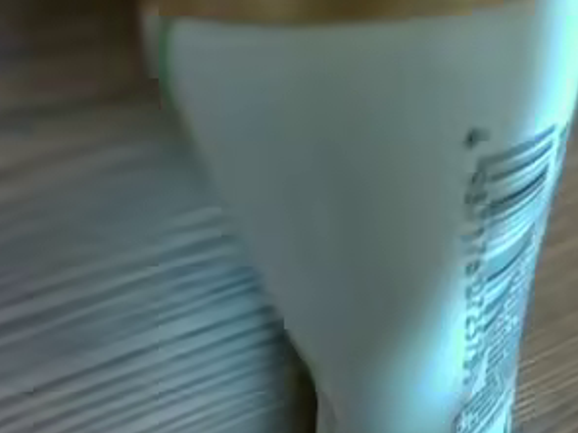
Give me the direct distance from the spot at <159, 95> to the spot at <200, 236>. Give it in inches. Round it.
roughly 1 inch
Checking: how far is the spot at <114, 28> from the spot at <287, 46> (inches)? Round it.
roughly 1 inch
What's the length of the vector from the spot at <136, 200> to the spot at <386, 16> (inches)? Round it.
roughly 2 inches
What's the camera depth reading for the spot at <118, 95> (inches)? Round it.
roughly 5 inches
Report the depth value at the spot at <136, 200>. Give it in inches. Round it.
roughly 5 inches
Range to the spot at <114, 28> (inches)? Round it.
roughly 4 inches
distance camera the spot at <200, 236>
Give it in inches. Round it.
roughly 5 inches
